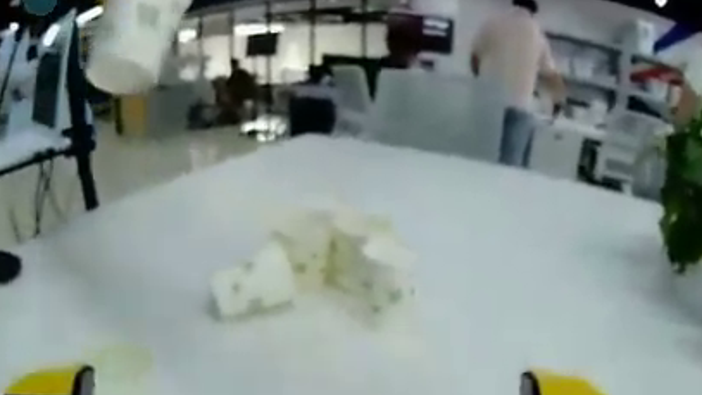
**Question:** Please estimate the real-world length of the pale tissue box at 259,285, taking its longest visible dimension. Use a full sentence.
**Answer:** Based on the photo, the length of the pale tissue box at 259,285 is estimated at 85 mm.

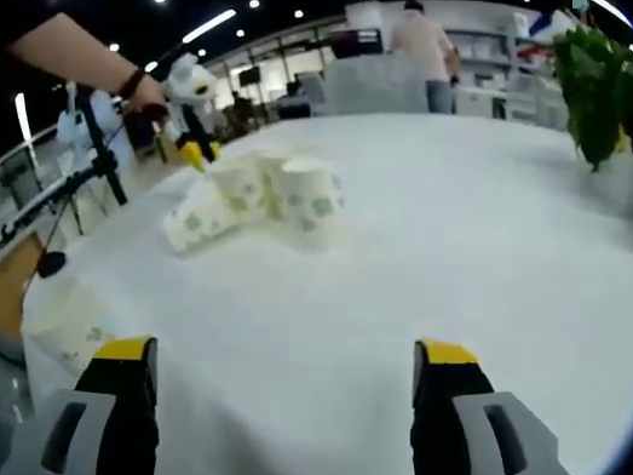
**Question:** Please estimate the real-world length of the paper cup at 311,188, taking its longest visible dimension. Use a full sentence.
**Answer:** Based on the photo, the length of the paper cup at 311,188 is estimated at 91 mm.

